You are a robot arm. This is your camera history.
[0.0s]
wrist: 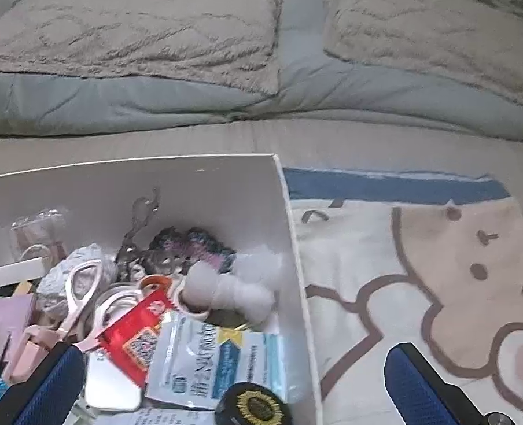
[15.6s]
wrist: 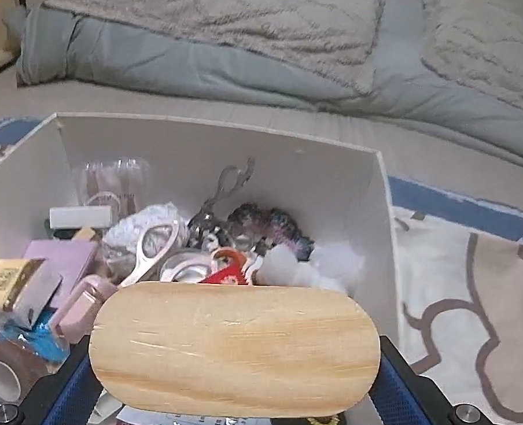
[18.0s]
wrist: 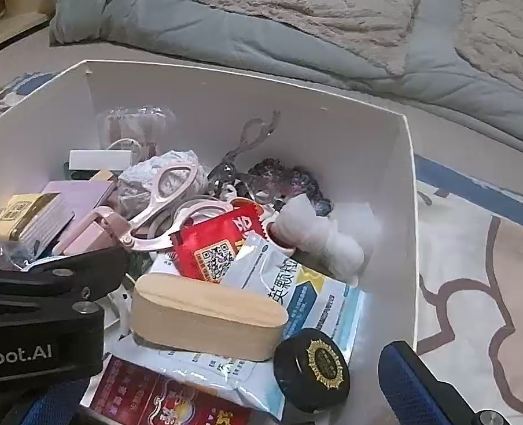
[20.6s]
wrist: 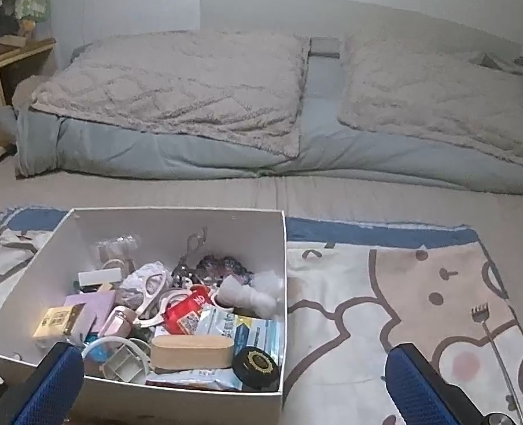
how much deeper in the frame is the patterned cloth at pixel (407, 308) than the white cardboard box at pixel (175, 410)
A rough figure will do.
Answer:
around 20 cm
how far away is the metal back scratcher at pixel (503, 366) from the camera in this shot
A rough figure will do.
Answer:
around 36 cm
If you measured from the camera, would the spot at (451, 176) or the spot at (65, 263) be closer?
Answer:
the spot at (65, 263)
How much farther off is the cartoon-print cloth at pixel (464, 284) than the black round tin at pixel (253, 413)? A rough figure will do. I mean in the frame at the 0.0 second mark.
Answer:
around 14 cm
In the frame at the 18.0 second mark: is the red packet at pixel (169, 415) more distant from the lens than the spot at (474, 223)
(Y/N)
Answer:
N
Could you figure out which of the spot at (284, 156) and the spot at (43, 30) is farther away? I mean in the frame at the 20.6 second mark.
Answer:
the spot at (43, 30)
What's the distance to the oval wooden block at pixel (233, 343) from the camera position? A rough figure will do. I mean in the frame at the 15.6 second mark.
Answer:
around 9 cm
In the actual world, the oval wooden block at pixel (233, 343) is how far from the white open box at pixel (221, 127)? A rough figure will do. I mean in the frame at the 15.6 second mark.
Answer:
around 22 cm
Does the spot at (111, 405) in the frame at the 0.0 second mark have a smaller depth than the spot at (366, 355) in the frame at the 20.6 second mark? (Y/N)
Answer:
Y
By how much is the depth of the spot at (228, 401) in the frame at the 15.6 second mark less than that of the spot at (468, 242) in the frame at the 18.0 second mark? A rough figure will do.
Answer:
23 cm
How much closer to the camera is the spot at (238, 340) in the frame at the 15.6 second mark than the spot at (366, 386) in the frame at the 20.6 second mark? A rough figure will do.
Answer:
27 cm
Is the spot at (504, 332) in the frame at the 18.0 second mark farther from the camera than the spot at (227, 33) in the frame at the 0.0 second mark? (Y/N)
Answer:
N
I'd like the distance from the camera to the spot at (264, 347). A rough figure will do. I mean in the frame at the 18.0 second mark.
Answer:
around 18 cm
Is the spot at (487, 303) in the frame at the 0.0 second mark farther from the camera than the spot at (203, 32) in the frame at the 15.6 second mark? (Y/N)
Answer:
N
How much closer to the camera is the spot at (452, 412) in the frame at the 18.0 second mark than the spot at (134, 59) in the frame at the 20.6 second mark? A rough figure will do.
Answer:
79 cm
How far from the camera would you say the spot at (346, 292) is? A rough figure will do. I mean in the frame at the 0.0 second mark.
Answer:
around 32 cm
